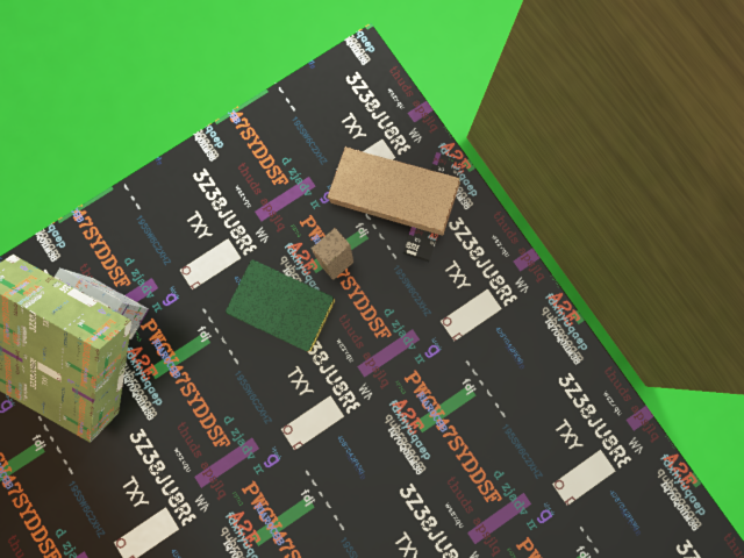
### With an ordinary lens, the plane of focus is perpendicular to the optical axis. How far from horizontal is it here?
approximately 8°

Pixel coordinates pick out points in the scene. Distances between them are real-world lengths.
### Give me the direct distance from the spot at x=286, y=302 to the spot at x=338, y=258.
approximately 9.6 centimeters

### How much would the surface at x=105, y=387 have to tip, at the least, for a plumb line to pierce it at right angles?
approximately 90°

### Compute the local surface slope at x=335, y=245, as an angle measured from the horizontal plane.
approximately 1°

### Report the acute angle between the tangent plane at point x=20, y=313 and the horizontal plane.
approximately 44°

